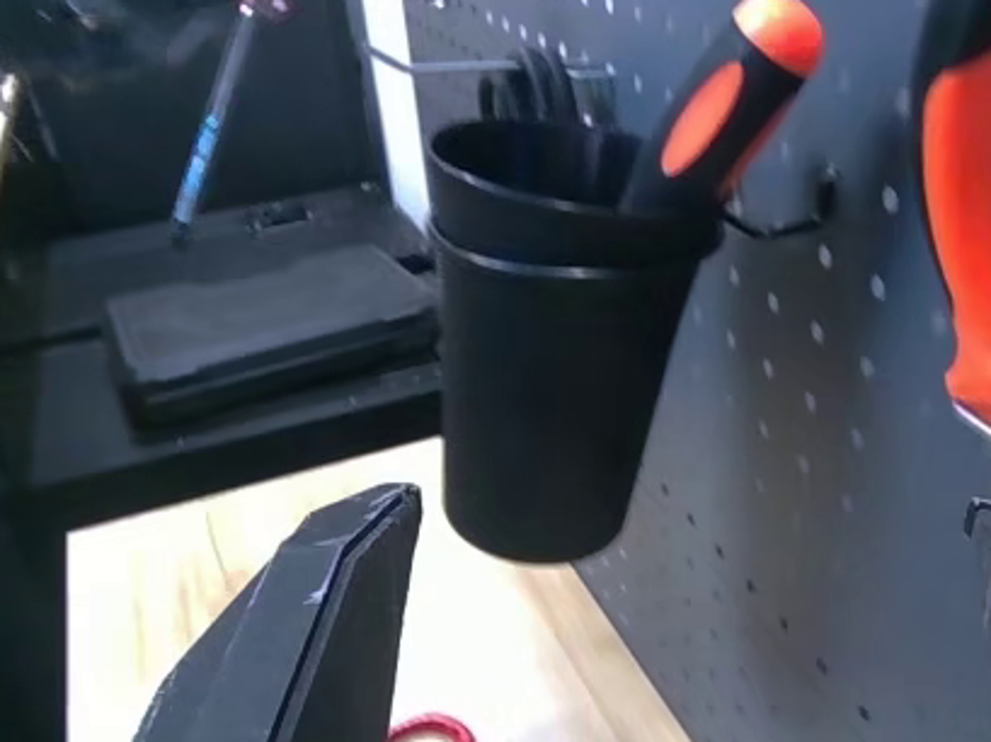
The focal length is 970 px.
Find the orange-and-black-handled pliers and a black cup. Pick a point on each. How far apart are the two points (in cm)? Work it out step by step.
Orange-and-black-handled pliers: pixel (754, 66), depth ≈ 21.9 cm
Black cup: pixel (553, 350), depth ≈ 25.7 cm
Difference in the image plane ≈ 7.7 cm
Depth difference = 25.7 − 21.9 = 3.8 cm
Total distance = √(difference in the image plane² + depth difference²) = √(7.7² + 3.8²) = 8.6 cm
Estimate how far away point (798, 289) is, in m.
0.301
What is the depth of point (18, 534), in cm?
74.2
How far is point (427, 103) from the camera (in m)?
0.647
